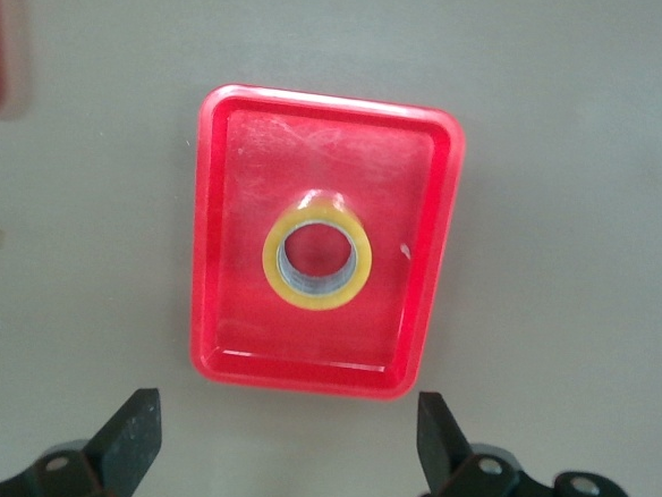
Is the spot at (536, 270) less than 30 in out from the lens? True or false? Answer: True.
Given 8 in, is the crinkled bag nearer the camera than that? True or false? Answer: Not in frame.
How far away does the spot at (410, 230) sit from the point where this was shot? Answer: 19.3 in.
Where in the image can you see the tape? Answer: (316, 298)
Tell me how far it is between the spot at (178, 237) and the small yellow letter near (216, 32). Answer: No small yellow letter visible.
